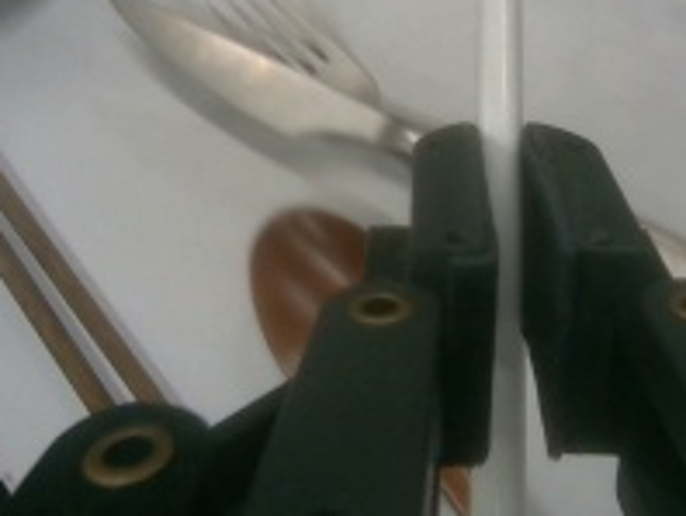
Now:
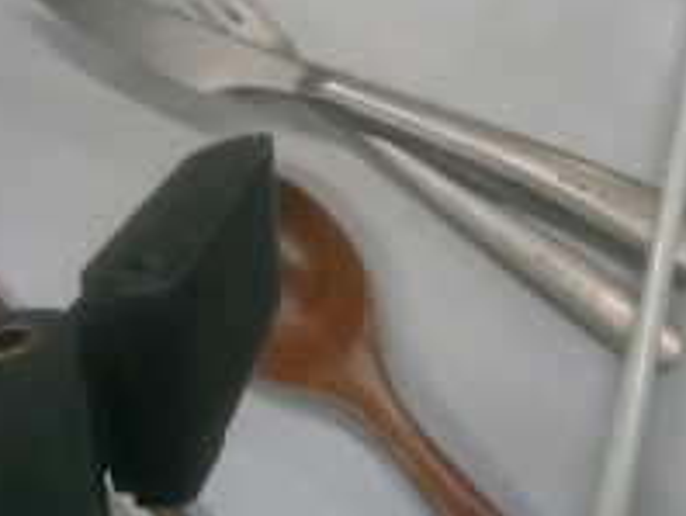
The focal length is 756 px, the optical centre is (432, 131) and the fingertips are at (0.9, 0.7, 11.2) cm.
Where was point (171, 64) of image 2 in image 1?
[260, 105]
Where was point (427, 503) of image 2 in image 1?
out of view
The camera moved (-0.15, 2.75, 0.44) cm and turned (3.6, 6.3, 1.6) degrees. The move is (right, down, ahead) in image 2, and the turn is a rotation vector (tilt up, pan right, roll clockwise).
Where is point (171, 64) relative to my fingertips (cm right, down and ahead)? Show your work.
Same point in image 1: (260, 105)
Lens distortion: small
Corrected for the turn = (260, 105) rotated by (-3.6, -6.3, -1.6) degrees = (170, 159)
Disparity in y = 159 − 64 = 95 px
Pixels from centre = 159 − 131 = 28 px
Depth = (focal length × move down − pixels from centre × move ahead) ÷ disparity = (756 × 2.75 − 28 × 0.44) ÷ 95 = (2079 − 12.32) ÷ 95 = 2066.68 ÷ 95 = 21.8 cm
Right of the camera = (x − centre x) × depth ÷ focal length = (171 − 432) × 21.8 ÷ 756 = -7.5 cm
Down from the camera = (y − centre y) × depth ÷ focal length = (64 − 131) × 21.8 ÷ 756 = -1.9 cm
From the fingertips = (right, down, depth) − fingertips = (-7.5, -1.9, 21.8) − (0.9, 0.7, 11.2) = (-8.4, -2.6, 10.6) cm
Between the fingers? no
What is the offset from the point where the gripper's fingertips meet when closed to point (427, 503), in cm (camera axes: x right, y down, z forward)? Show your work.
Same point in image 1: out of view, so can't triangulate
Estimated depth ≈ 15.6 cm
Right of the camera = (x − centre x) × depth ÷ focal length = (427 − 432) × 15.6 ÷ 756 = -0.1 cm
Down from the camera = (y − centre y) × depth ÷ focal length = (503 − 131) × 15.6 ÷ 756 = 7.7 cm
From the fingertips = (right, down, depth) − fingertips = (-0.1, 7.7, 15.6) − (0.9, 0.7, 11.2) = (-1.0, 7.0, 4.4) cm
Between the fingers? no
